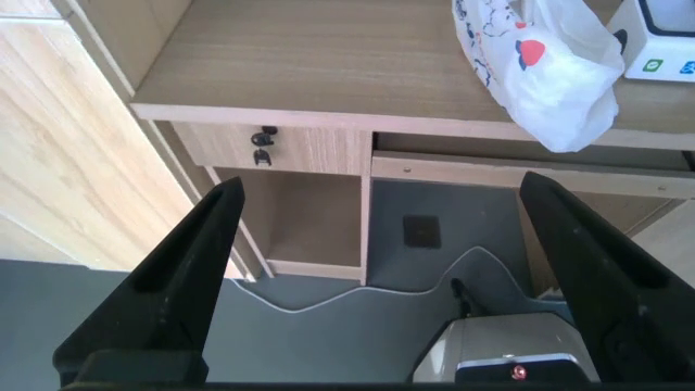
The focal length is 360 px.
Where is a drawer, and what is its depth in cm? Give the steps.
Location: (310, 150)
Edges: (184, 143), (366, 153)
Span in pixels = √((366 - 184)² + (153 - 143)²) = 182 px
Real span ≈ 28.7 cm
Distance = focal length · real span / span in pixels = 360 · 28.7 / 182 = 56.8 cm
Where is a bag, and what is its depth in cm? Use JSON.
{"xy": [544, 58], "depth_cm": 35.5}
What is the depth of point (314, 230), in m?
1.056
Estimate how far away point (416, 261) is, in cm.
112.2
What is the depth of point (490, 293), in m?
1.066
